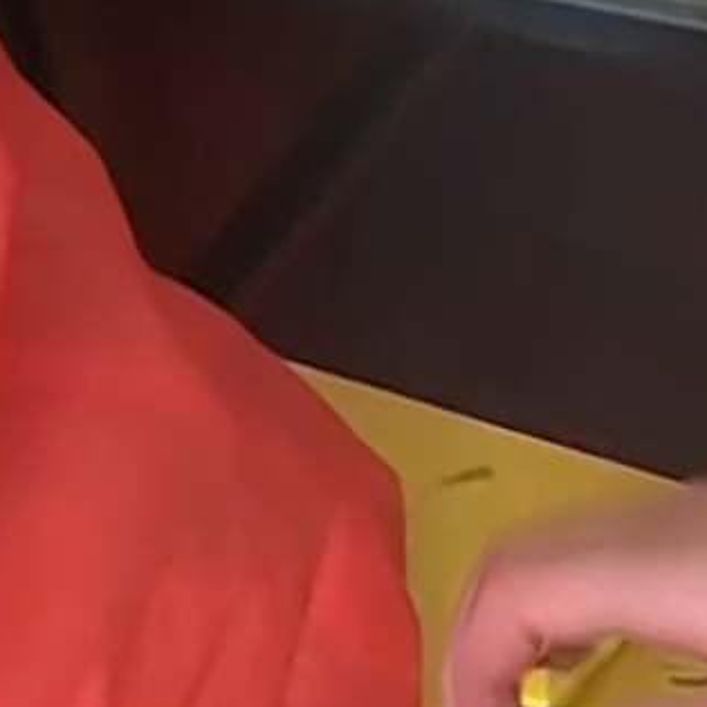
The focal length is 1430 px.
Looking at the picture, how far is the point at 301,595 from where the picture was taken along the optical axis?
1.279 feet

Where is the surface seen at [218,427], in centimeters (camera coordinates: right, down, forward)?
(-3.6, 2.0, 38.7)

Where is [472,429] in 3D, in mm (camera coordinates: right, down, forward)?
(42, 27, 497)

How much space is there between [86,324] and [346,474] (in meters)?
0.099

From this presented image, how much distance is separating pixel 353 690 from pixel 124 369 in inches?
4.27

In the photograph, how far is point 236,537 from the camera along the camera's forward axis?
1.243 feet

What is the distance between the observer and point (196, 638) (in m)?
0.361

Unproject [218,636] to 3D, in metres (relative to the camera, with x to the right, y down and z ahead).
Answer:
(-0.034, 0.071, 0.366)

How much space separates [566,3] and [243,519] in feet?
1.096

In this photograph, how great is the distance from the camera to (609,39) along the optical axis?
0.623 m

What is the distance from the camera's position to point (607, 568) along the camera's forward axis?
282 mm

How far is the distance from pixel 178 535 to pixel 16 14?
527 mm

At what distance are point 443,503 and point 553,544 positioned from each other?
186 mm

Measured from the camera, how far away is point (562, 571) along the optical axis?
287mm

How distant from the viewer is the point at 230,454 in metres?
0.386

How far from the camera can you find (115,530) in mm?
355

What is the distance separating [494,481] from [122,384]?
0.522 feet

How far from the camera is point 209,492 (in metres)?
0.377
